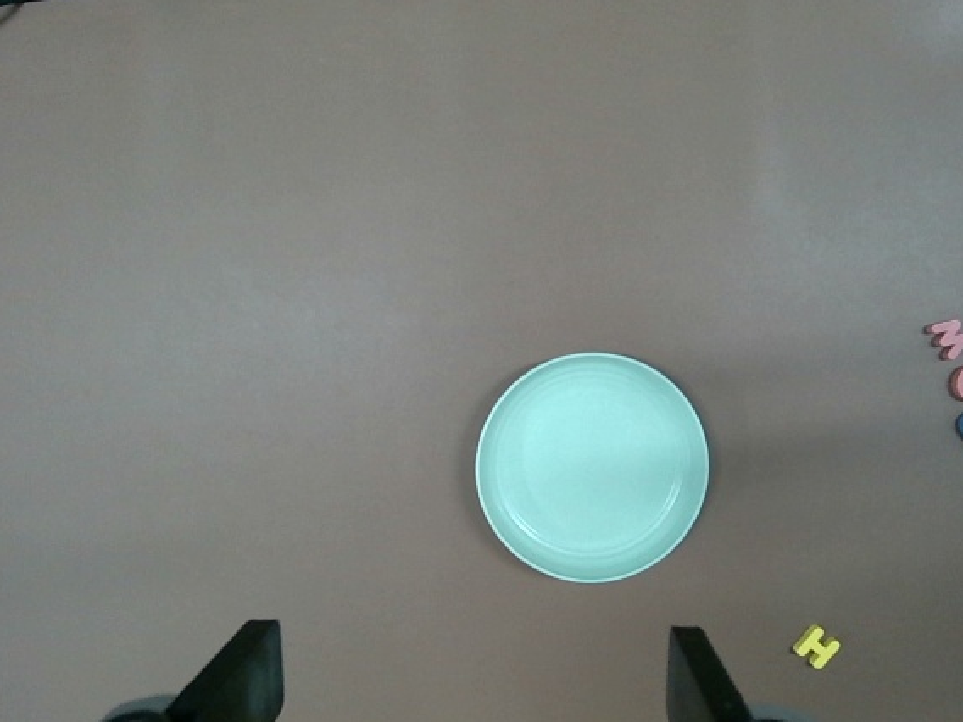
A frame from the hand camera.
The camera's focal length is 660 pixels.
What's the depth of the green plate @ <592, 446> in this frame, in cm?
58.0 cm

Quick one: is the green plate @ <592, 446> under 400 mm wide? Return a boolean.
true

